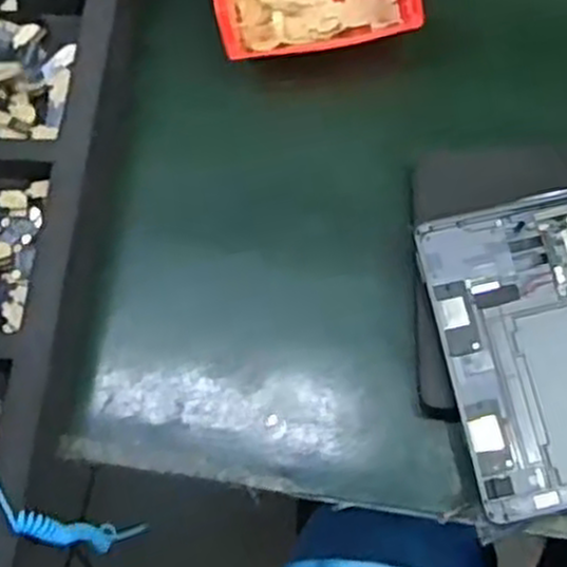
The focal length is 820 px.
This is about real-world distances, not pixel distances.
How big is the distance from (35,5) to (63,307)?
0.214 m

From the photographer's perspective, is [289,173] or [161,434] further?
[289,173]

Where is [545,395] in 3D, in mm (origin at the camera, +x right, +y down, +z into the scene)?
(139, 60, 422)

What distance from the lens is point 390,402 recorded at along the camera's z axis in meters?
0.459

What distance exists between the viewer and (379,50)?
21.54 inches

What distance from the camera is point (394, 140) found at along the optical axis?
0.512 metres

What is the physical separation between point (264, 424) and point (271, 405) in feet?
0.039

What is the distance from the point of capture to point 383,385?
46.3cm

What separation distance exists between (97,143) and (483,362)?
0.260 meters

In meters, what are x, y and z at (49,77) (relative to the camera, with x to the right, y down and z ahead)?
(-0.144, -0.129, 0.540)

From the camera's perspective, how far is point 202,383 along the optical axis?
1.596 ft

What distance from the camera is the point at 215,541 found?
117.7 cm

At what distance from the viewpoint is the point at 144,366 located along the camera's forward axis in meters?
0.493

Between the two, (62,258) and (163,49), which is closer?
(62,258)

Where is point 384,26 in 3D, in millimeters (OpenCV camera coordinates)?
(68, -170, 541)

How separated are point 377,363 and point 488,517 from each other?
0.110 metres

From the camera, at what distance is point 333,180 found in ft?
1.684

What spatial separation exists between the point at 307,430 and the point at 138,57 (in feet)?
0.890

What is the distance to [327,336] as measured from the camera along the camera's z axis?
48.5 cm

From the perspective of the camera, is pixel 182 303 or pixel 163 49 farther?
pixel 163 49

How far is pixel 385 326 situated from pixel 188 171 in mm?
163
